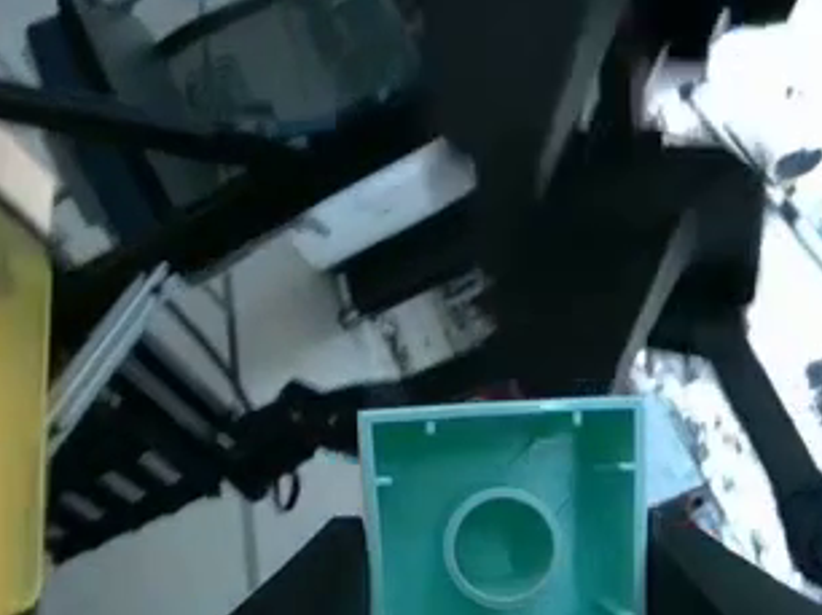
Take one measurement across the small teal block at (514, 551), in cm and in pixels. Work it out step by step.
Physical size: about 2.9 cm
Edges: (373, 556), (644, 548)
Size in the image = sqrt((644 - 373)^2 + (556 - 548)^2) = 271 px
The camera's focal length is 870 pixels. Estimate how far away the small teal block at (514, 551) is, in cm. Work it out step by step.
Depth = focal length * physical size / size in the image = 870 * 2.9 / 271 = 9.3 cm
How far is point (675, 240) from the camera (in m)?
0.153
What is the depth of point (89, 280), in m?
0.611
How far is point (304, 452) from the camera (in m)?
0.820
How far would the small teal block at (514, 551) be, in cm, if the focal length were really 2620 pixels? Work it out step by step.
Depth = focal length * physical size / size in the image = 2620 * 2.9 / 271 = 28.0 cm
